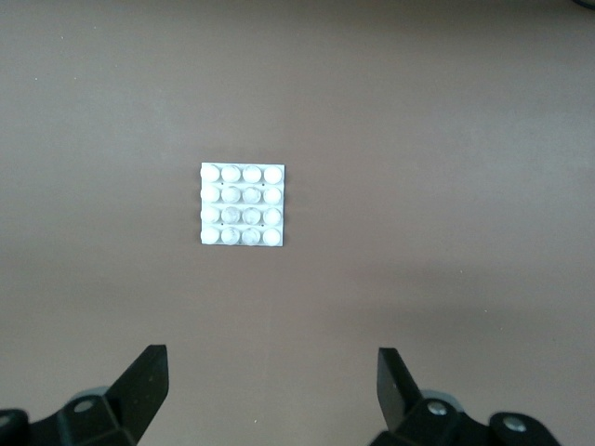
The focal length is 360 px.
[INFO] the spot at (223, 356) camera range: 592 mm.
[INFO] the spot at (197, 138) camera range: 555 mm.
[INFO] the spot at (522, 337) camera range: 585 mm.
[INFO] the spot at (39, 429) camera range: 104 mm.
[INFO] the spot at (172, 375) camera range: 596 mm.
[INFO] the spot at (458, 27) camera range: 534 mm.
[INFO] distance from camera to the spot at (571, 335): 584 mm.
